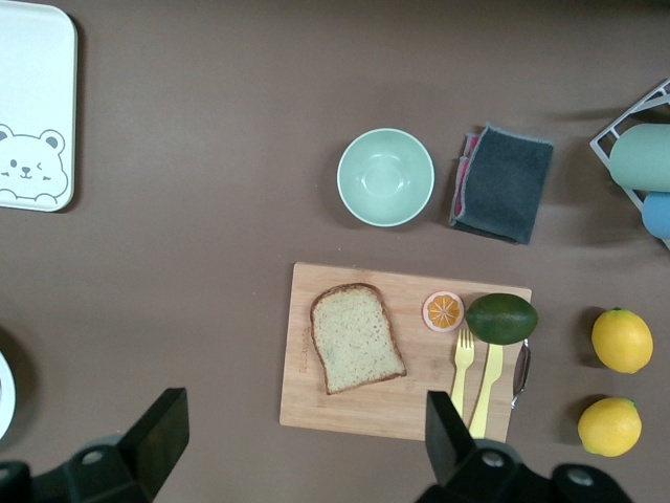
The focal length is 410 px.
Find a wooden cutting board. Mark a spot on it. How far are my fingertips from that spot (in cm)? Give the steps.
Where the fingertips would meet: at (310, 400), depth ≈ 16.4 cm
Wooden cutting board: at (382, 409), depth ≈ 58.5 cm
Forward = object depth - fingertip depth = 58.5 - 16.4 = 42.1 cm
Right of the fingertips ≈ 7.6 cm
Down from the fingertips ≈ 16.6 cm
Straight-line distance = sqrt(forward^2 + right^2 + down^2) = sqrt(42.1^2 + 7.6^2 + 16.6^2) = 45.9 cm
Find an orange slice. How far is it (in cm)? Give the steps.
Location: (443, 309)
Opposite edges: (422, 311), (464, 311)
Size in pixels = 464 - 422 = 42 px
True size ≈ 5.8 cm
Distance from the camera = focal length * true size / size in pixels = 410 * 5.8 / 42 = 56.6 cm
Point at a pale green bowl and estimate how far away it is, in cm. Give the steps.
Location: (384, 172)
Opposite edges: (337, 177), (433, 177)
Size in pixels = 433 - 337 = 96 px
True size ≈ 12.3 cm
Distance from the camera = focal length * true size / size in pixels = 410 * 12.3 / 96 = 52.5 cm
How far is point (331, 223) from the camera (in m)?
0.57
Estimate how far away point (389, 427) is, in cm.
58.9
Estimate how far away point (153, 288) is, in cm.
58.1
